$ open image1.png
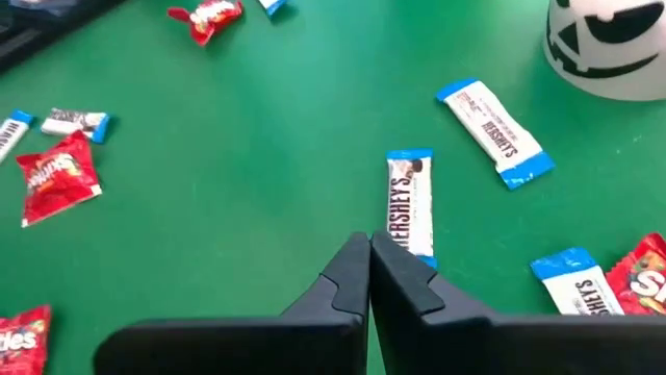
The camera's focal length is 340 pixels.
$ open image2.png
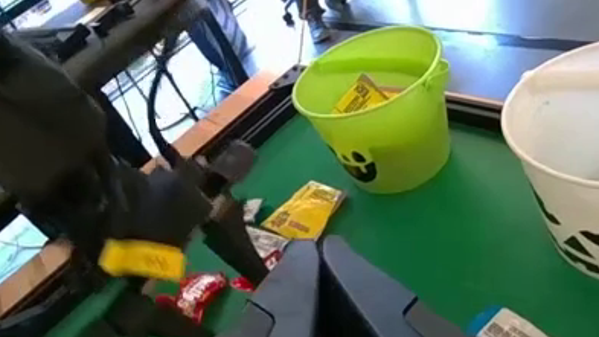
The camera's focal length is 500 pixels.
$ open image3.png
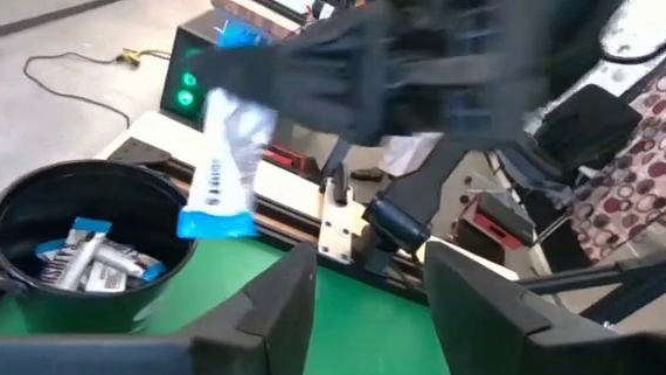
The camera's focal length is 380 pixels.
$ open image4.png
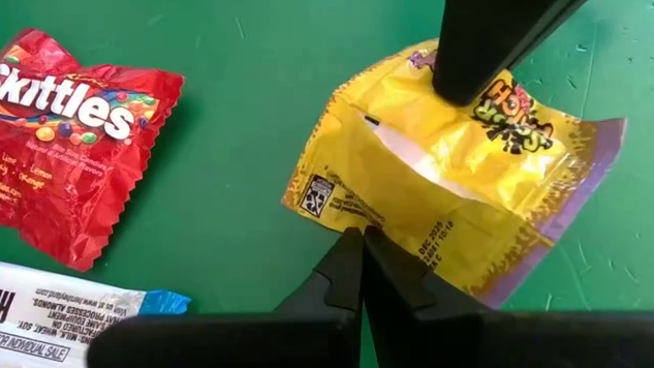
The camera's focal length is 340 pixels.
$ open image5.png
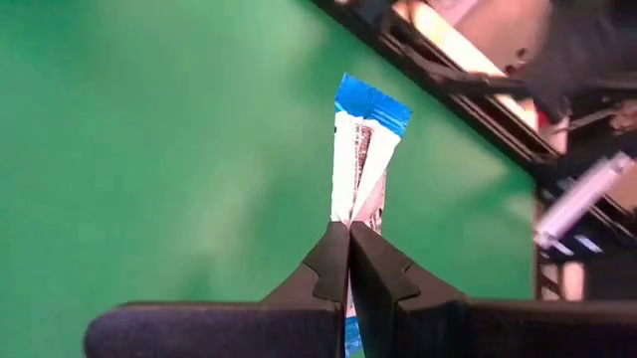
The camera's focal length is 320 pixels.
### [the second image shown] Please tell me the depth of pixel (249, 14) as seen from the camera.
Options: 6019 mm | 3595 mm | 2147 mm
3595 mm

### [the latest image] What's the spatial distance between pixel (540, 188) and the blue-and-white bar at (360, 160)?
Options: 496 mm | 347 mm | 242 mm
496 mm

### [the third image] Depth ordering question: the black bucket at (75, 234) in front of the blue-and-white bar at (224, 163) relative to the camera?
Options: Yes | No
No

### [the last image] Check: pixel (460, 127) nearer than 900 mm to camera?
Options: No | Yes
Yes

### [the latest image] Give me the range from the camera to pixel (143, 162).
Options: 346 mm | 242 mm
242 mm

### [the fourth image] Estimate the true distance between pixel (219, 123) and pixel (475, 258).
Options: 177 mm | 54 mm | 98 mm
98 mm

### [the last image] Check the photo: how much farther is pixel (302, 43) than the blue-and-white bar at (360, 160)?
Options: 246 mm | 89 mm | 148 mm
246 mm

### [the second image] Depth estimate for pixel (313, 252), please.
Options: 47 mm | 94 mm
94 mm

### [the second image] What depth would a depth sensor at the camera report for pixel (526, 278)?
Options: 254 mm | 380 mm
380 mm

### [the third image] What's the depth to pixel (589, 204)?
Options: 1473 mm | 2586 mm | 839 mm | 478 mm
2586 mm

